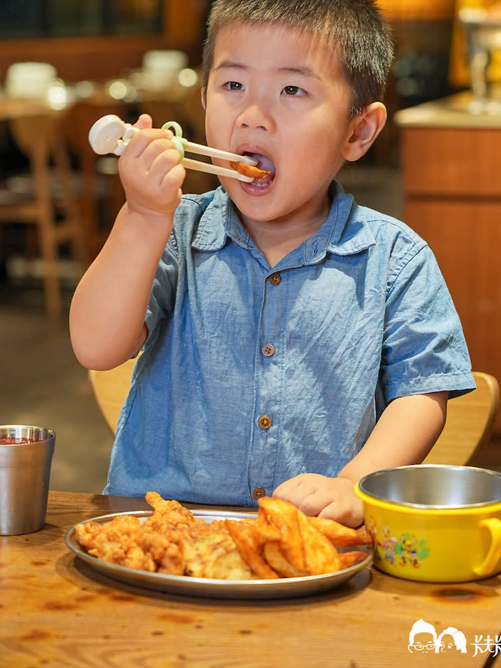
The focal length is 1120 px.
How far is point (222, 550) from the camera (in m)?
0.887
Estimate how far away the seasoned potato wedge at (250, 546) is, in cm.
87.8
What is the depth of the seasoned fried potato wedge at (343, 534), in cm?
93.3
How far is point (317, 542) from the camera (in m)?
0.891
